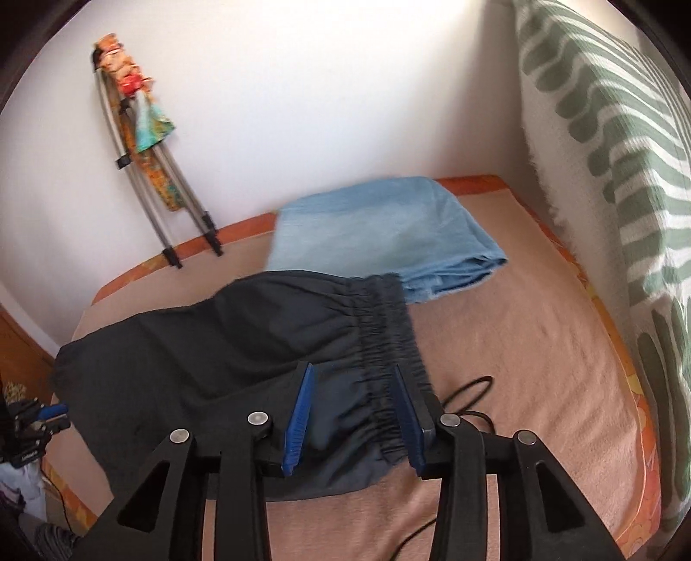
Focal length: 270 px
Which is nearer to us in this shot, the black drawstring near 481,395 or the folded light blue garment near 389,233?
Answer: the black drawstring
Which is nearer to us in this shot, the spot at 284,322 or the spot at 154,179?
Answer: the spot at 284,322
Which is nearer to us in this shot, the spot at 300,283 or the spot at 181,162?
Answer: the spot at 300,283
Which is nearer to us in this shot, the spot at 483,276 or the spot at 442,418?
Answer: the spot at 442,418
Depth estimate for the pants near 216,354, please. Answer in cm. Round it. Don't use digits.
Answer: twenty-six centimetres
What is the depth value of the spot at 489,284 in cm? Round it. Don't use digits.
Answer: twenty-eight centimetres
